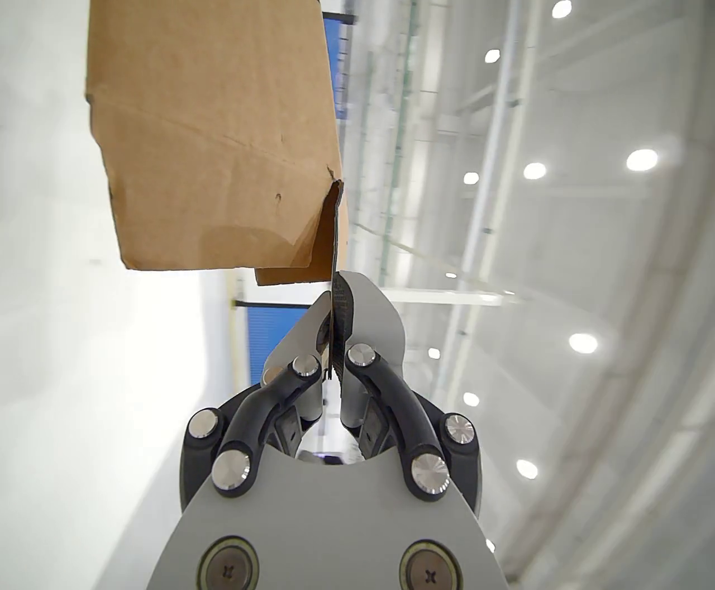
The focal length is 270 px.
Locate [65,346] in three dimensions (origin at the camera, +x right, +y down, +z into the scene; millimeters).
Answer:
(-242, 48, 234)

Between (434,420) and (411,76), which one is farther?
(411,76)

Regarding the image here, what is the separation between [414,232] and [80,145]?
5.29 metres

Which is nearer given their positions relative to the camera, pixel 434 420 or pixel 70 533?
pixel 434 420

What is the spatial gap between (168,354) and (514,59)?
5.00 m

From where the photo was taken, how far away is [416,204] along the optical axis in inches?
196.09

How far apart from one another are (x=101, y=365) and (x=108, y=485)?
138 millimetres

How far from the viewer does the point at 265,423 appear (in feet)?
0.23

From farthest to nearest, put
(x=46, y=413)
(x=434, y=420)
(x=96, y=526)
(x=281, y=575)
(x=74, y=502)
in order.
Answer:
1. (x=96, y=526)
2. (x=74, y=502)
3. (x=46, y=413)
4. (x=434, y=420)
5. (x=281, y=575)

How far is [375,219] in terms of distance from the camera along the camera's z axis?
5.08m

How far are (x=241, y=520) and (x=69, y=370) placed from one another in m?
0.29

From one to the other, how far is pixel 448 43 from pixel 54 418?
19.992ft

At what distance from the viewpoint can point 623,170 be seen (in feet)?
7.32

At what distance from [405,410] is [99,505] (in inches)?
15.31

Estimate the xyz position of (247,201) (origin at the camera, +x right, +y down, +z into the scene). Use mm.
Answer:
(-40, -39, 117)

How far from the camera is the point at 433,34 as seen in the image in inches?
161.34

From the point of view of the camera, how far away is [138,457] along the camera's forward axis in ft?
1.16

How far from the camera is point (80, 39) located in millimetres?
218

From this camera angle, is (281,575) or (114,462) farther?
(114,462)

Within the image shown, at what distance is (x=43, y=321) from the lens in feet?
0.69

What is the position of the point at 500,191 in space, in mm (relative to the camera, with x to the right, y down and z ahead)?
(2213, -1370, 3556)

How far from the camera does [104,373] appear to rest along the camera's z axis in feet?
0.94

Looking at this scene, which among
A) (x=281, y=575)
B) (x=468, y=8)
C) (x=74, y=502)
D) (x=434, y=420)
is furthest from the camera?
(x=468, y=8)
